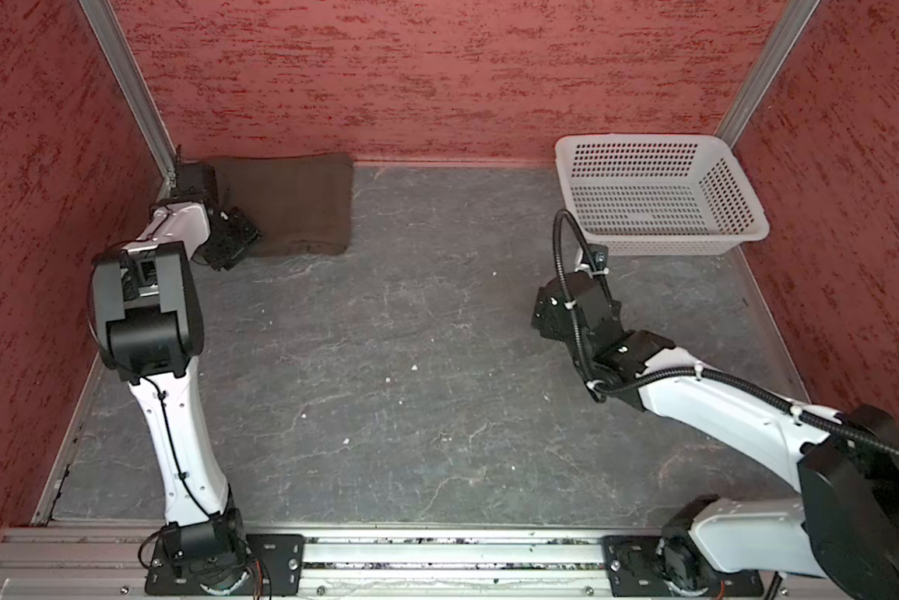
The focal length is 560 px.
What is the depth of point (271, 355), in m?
0.955
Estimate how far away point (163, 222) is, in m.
0.693
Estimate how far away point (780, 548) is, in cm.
53.6
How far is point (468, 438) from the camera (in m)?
0.868
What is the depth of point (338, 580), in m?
0.746
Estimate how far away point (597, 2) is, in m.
0.975
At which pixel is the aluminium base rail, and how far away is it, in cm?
(355, 576), 74.9 cm
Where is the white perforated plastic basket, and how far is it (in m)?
(677, 194), 1.179 m
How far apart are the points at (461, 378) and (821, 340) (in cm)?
60.4
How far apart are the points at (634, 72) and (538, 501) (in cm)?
78.0
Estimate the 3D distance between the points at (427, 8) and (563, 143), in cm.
38.5
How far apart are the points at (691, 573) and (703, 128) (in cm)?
86.2
